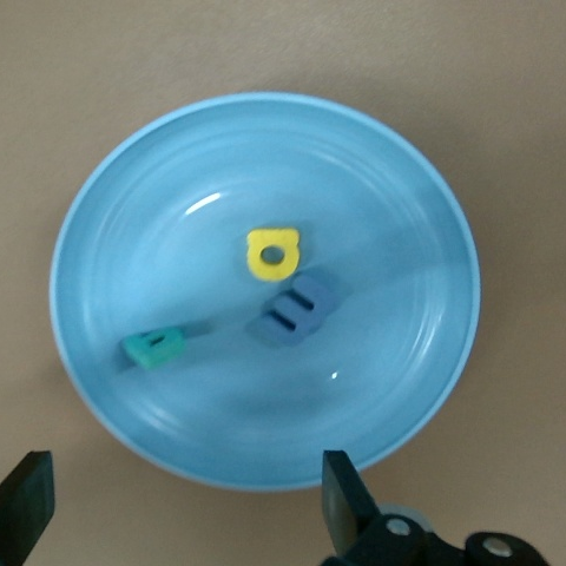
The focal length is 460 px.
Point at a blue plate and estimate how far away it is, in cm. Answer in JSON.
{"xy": [242, 413], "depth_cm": 24.9}
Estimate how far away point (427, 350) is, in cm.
22.1
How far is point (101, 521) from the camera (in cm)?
29.0
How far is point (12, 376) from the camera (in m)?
0.259
